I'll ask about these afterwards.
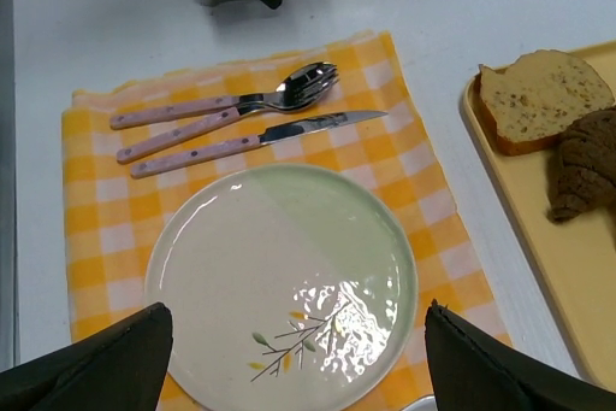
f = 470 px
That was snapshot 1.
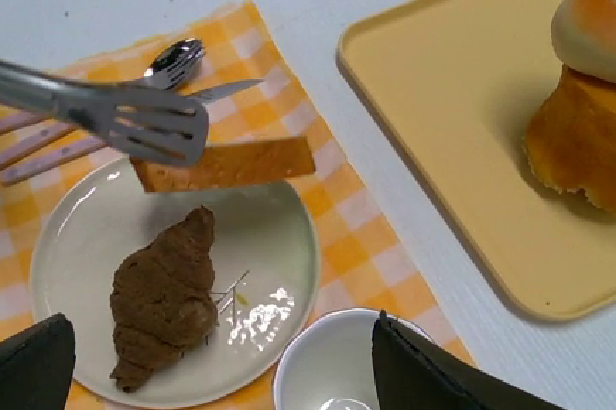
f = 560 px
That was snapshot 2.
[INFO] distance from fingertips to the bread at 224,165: 195 millimeters
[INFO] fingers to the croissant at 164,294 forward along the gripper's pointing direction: 120 millimeters
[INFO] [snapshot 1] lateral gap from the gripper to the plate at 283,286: 22 millimeters left
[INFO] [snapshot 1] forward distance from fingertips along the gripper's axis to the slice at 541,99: 286 millimeters
